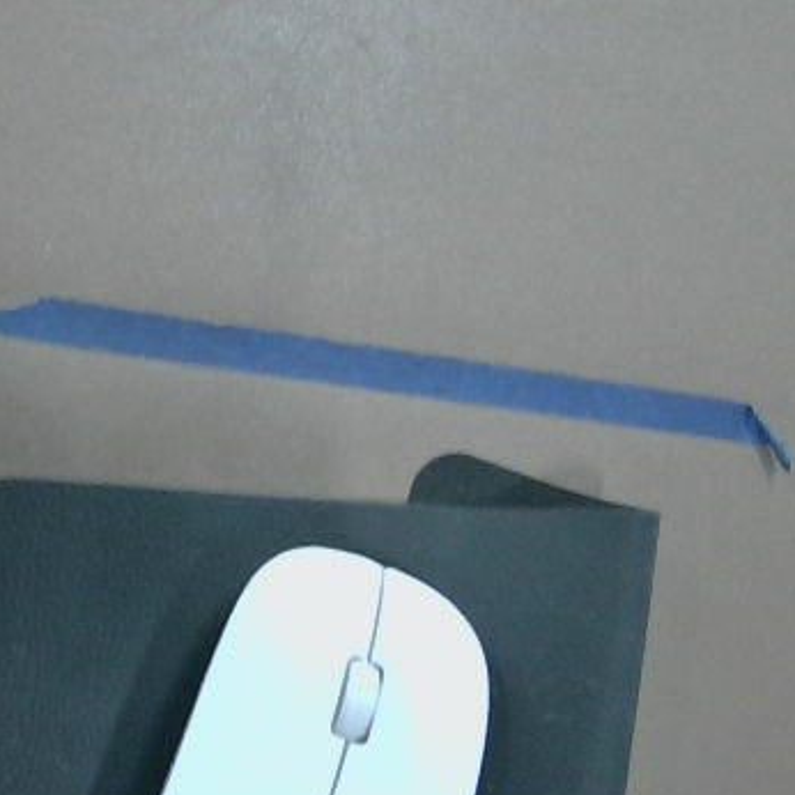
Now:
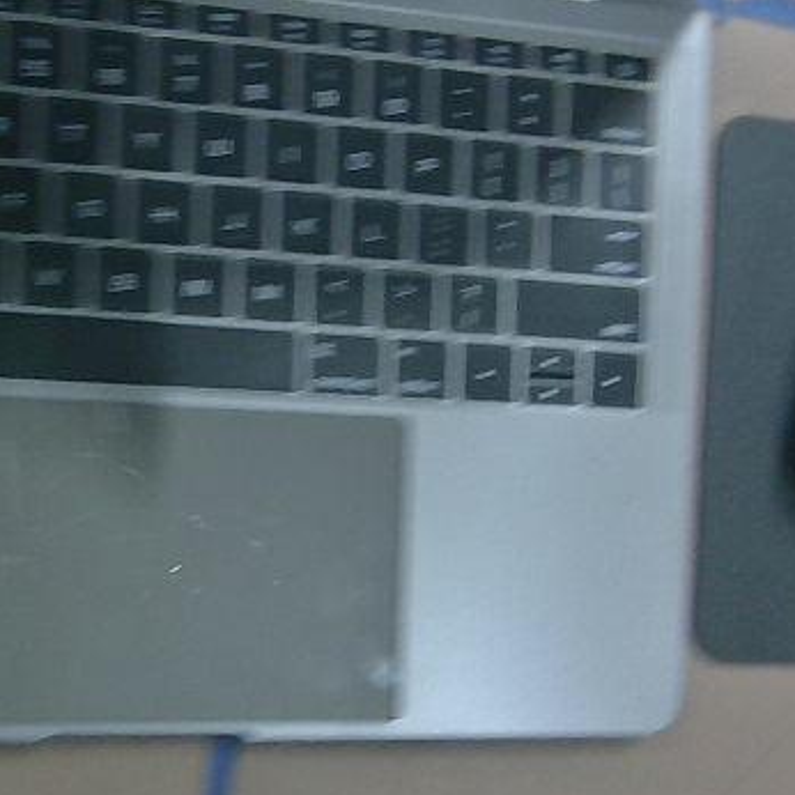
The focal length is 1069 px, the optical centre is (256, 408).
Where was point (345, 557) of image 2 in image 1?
out of view
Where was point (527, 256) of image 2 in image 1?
out of view
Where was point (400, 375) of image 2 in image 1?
out of view
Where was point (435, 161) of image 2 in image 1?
out of view
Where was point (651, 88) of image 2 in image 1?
out of view
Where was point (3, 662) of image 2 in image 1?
out of view
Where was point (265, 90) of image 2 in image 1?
out of view
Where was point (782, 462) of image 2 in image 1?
out of view
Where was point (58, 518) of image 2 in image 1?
out of view
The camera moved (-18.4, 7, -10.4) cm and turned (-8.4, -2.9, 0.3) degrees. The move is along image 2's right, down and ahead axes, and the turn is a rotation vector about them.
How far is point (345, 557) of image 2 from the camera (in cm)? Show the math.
In image 1: out of view, so can't triangulate
Depth ≈ 29.4 cm
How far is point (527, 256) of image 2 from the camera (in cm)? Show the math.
In image 1: out of view, so can't triangulate
Depth ≈ 29.8 cm
